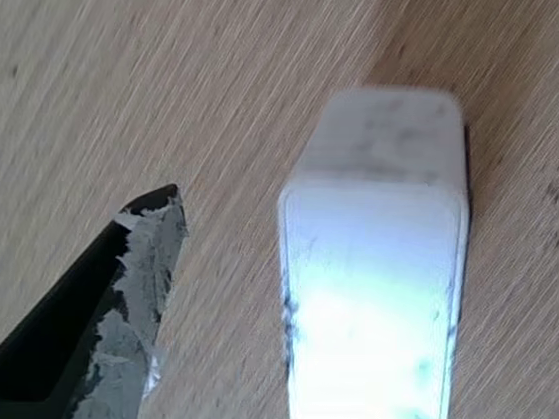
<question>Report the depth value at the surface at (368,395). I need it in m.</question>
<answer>~0.108 meters</answer>
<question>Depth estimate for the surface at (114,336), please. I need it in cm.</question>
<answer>~9.1 centimeters</answer>
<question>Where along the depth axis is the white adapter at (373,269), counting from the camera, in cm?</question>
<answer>~9.8 centimeters</answer>
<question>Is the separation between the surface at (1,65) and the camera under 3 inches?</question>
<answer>no</answer>
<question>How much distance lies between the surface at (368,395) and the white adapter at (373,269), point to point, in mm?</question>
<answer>~24 millimeters</answer>
